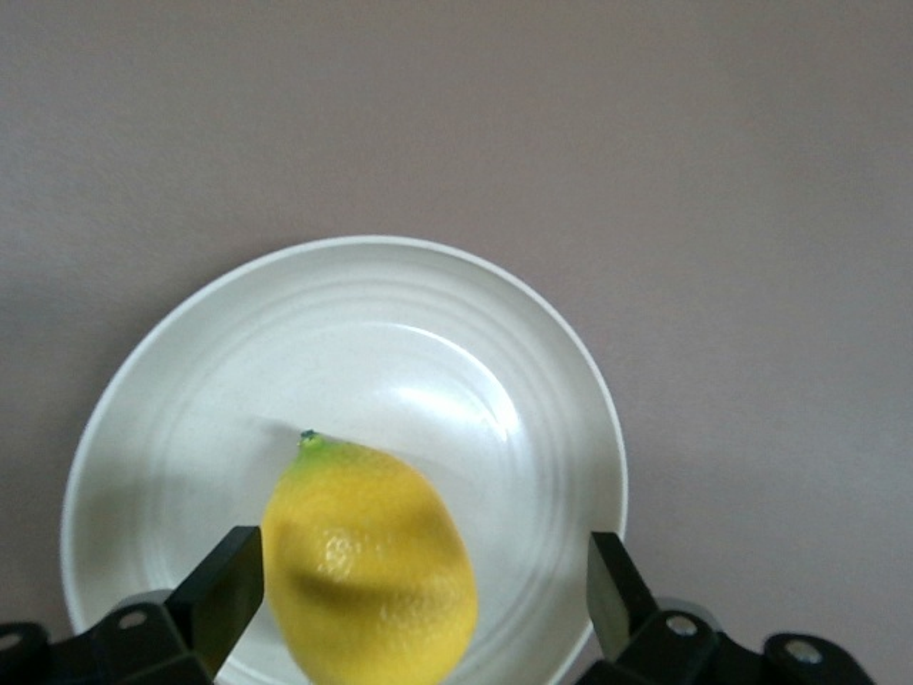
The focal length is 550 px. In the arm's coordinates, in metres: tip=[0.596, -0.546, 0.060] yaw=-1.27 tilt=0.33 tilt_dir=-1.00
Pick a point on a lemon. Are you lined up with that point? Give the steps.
Lemon: pixel (374, 562)
Going straight down, the gripper lands at: (426, 557)
Offset right in the image ≈ -0.016 m
Offset up in the image ≈ 0.003 m
Image right, in the arm's axes = (cos(yaw), sin(yaw)) = (cos(-1.27), sin(-1.27)) = (0.296, -0.955)
Image up, in the arm's axes = (-sin(yaw), cos(yaw)) = (0.955, 0.296)
Move = offset right · image right + offset up · image up = -0.016 · (0.296, -0.955) + 0.003 · (0.955, 0.296) = (-0.002, 0.016) m
Target = tip + move = (0.596, -0.546) + (-0.002, 0.016) = (0.594, -0.530) m
Distance to move = √((-0.002)² + 0.016²) = 0.016 m
Lined up (within 0.02 m)? 0.016 < 0.02, so yes
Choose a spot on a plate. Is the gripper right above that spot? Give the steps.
Plate: pixel (471, 343)
Going straight down, the gripper lands at: (426, 557)
Offset right in the image ≈ 0.032 m
Offset up in the image ≈ 0.064 m
Image right, in the arm's axes = (cos(yaw), sin(yaw)) = (cos(-1.27), sin(-1.27)) = (0.296, -0.955)
Image up, in the arm's axes = (-sin(yaw), cos(yaw)) = (0.955, 0.296)
Move = offset right · image right + offset up · image up = 0.032 · (0.296, -0.955) + 0.064 · (0.955, 0.296) = (0.071, -0.012) m
Target = tip + move = (0.596, -0.546) + (0.071, -0.012) = (0.667, -0.558) m
Distance to move = √(0.071² + (-0.012)²) = 0.072 m
Lined up (within 0.02 m)? 0.072 ≥ 0.02, so no
